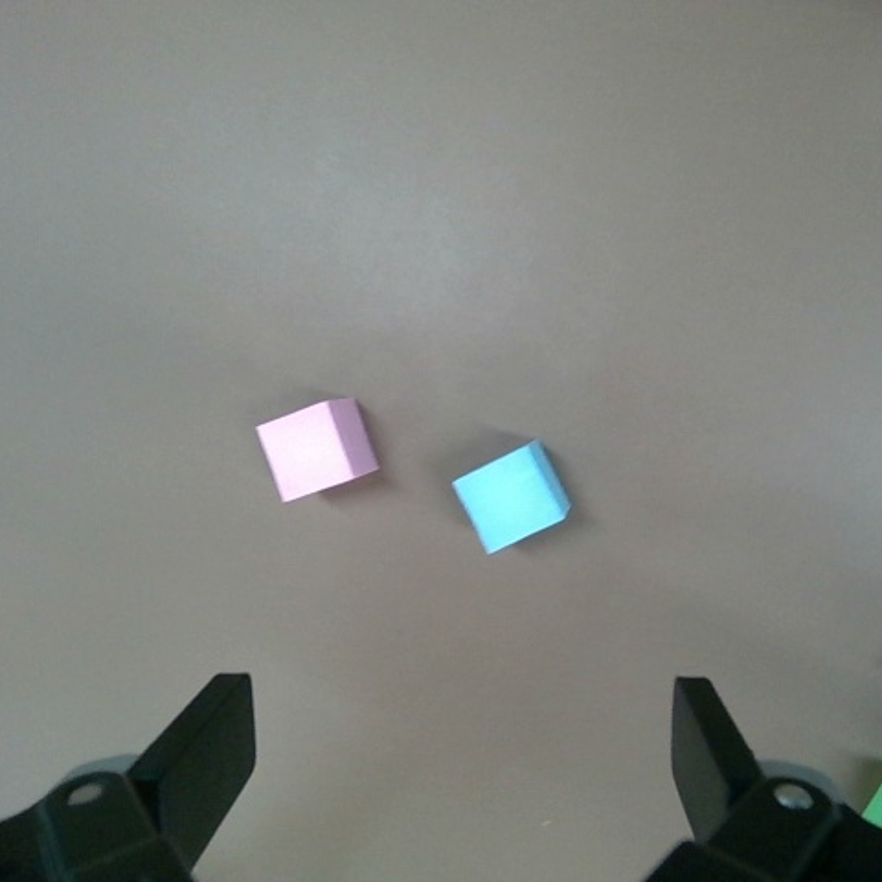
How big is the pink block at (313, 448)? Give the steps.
Actual size ~ 7.6 cm
Endpoints: (270, 464), (364, 431)
Size in pixels = sqrt((364 - 270)**2 + (464 - 431)**2) = 100 px
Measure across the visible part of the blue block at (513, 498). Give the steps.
Actual size ~ 5.9 cm
Endpoints: (496, 461), (530, 534)
Size in pixels = sqrt((530 - 496)**2 + (534 - 461)**2) = 81 px
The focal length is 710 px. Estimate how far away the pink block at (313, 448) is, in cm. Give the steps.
Depth = focal length * actual size / size in pixels = 710 * 7.6 / 100 = 54.0 cm
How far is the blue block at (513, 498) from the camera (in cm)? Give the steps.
Depth = focal length * actual size / size in pixels = 710 * 5.9 / 81 = 51.7 cm
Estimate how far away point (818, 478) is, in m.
0.539
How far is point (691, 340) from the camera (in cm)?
54.3
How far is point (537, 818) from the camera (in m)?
0.604
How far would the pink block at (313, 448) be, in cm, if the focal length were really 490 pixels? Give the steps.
Depth = focal length * actual size / size in pixels = 490 * 7.6 / 100 = 37.2 cm
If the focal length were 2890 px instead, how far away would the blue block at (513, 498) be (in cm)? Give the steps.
Depth = focal length * actual size / size in pixels = 2890 * 5.9 / 81 = 210.5 cm
